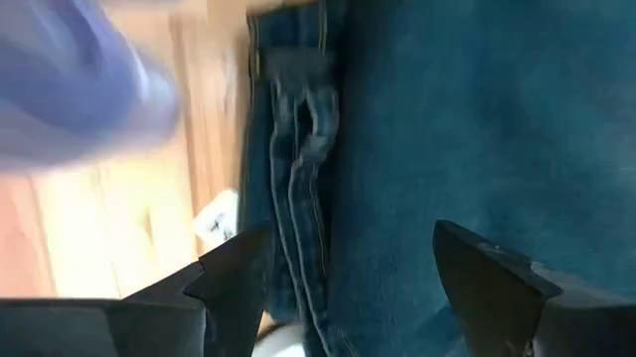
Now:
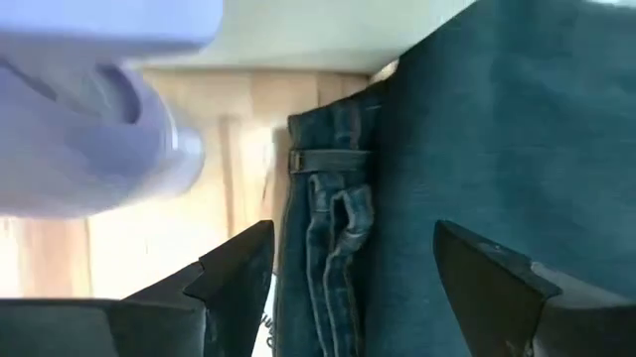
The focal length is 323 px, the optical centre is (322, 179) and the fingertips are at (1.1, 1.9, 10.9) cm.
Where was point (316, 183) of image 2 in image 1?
[278, 87]
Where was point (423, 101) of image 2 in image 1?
[396, 5]
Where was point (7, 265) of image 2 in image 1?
out of view
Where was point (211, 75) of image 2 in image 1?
out of view
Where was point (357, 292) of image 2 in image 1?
[322, 200]
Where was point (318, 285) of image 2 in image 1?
[283, 199]
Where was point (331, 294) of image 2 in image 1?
[296, 208]
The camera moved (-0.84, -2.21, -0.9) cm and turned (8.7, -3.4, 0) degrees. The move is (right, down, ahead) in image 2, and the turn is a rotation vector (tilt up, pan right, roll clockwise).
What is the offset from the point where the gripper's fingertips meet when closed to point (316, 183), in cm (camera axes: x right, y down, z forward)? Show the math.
Same point in image 1: (278, 87)
Lens distortion: small
Corrected for the turn = (278, 87) rotated by (-8.7, 3.4, 0) degrees = (298, 139)
Parallax in y = 139 - 183 = -44 px
Pixels from centre = 139 - 179 = -40 px
Depth = (focal length * move down - pixels from centre * move ahead) / parallax = (323 * (-2.21) - (-40) * (-0.9)) / (-44) = (-713.83 - 36) / (-44) = -749.83 / (-44) = 17.0 cm
Right of the camera = (x - centre x) * depth / focal length = (316 - 322) * 17.0 / 323 = -0.3 cm
Down from the camera = (y - centre y) * depth / focal length = (183 - 179) * 17.0 / 323 = 0.2 cm
From the fingertips = (right, down, depth) - fingertips = (-0.3, 0.2, 17.0) - (1.1, 1.9, 10.9) = (-1.4, -1.7, 6.1) cm
Between the fingers? no
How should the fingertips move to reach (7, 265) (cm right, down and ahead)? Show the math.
Same point in image 1: out of view, so can't triangulate
Depth by eye ~ 17.6 cm
Right of the camera ~ -17.4 cm
Down from the camera ~ 4.7 cm
From the fingertips = (right, down, depth) - fingertips = (-17.4, 4.7, 17.6) - (1.1, 1.9, 10.9) = (-18.5, 2.8, 6.7) cm
Between the fingers? no
